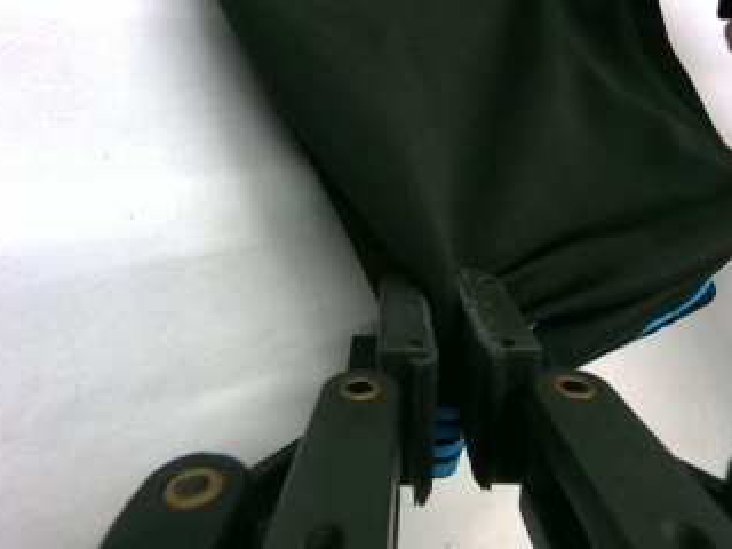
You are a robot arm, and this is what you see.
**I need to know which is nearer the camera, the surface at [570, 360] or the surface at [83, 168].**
surface at [83, 168]

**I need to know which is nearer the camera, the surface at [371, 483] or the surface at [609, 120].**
surface at [371, 483]

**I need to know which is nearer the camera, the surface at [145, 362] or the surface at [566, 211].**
surface at [145, 362]

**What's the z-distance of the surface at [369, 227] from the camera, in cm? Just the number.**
11.5

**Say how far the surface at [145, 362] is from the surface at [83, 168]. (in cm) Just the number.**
4.3

